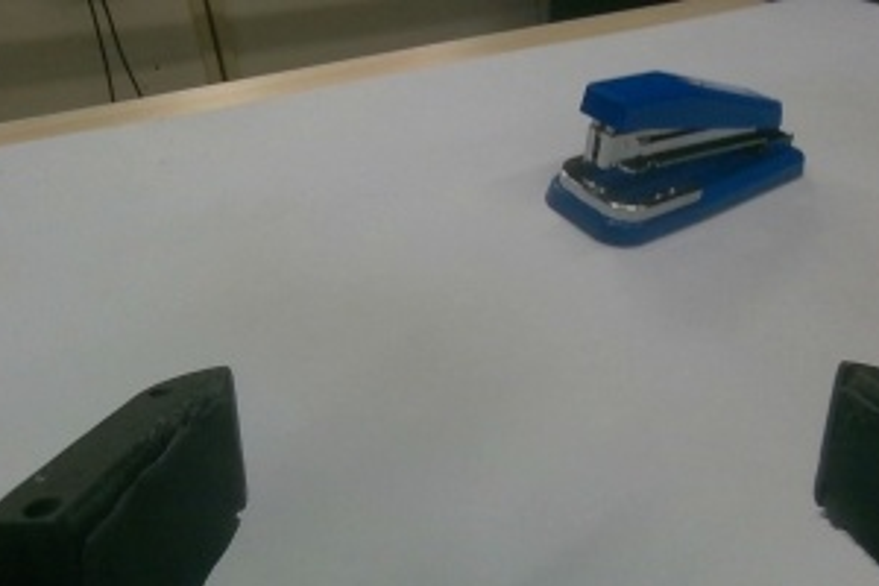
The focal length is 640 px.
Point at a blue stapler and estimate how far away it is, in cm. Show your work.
Location: (692, 150)
Edge pixels: (549, 190), (775, 100)
Span in the image = sqrt((775 - 549)^2 + (190 - 100)^2) = 243 px
True span ≈ 11.6 cm
Depth = focal length * true span / span in the image = 640 * 11.6 / 243 = 30.6 cm
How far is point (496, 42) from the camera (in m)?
0.532
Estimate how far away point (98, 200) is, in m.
0.294
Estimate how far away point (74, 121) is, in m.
0.407
